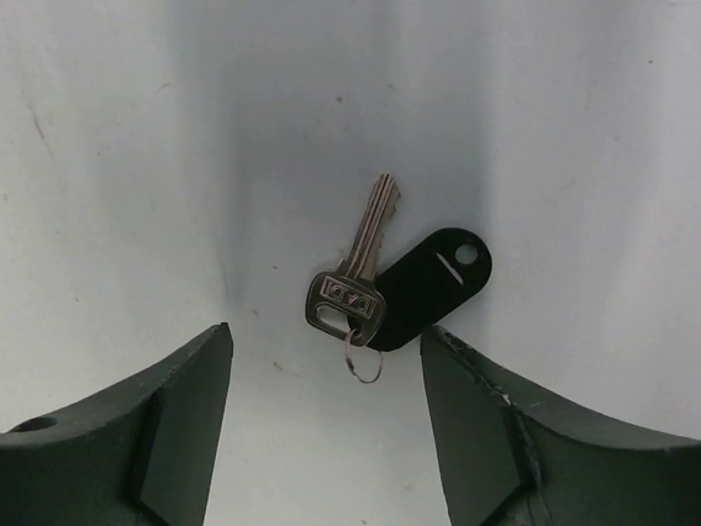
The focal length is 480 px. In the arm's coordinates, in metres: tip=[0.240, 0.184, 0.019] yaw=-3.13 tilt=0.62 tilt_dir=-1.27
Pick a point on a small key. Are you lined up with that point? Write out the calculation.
Small key: pixel (344, 290)
Where the gripper would land, going straight down: (330, 330)
Error right in the picture: about 0.005 m
Error up in the picture: about 0.015 m
Picture right, in the arm's axes = (cos(yaw), sin(yaw)) = (cos(-3.13), sin(-3.13)) = (-1.000, -0.012)
Picture up, in the arm's axes = (-sin(yaw), cos(yaw)) = (0.012, -1.000)
Move = error right * picture right + error up * picture up = 0.005 * (-1.000, -0.012) + 0.015 * (0.012, -1.000) = (-0.005, -0.015) m
Target = tip + move = (0.240, 0.184) + (-0.005, -0.015) = (0.235, 0.169) m
Distance to move = sqrt((-0.005)^2 + (-0.015)^2) = 0.016 m
Lined up (within 0.02 m)? 0.016 < 0.02, so yes
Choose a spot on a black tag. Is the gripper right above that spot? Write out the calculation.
Black tag: pixel (446, 269)
Where the gripper would land, going straight down: (330, 330)
Error right in the picture: about 0.035 m
Error up in the picture: about 0.021 m
Picture right, in the arm's axes = (cos(yaw), sin(yaw)) = (cos(-3.13), sin(-3.13)) = (-1.000, -0.012)
Picture up, in the arm's axes = (-sin(yaw), cos(yaw)) = (0.012, -1.000)
Move = error right * picture right + error up * picture up = 0.035 * (-1.000, -0.012) + 0.021 * (0.012, -1.000) = (-0.035, -0.021) m
Target = tip + move = (0.240, 0.184) + (-0.035, -0.021) = (0.205, 0.163) m
Distance to move = sqrt((-0.035)^2 + (-0.021)^2) = 0.041 m
Lined up (within 0.02 m)? 0.041 >= 0.02, so no
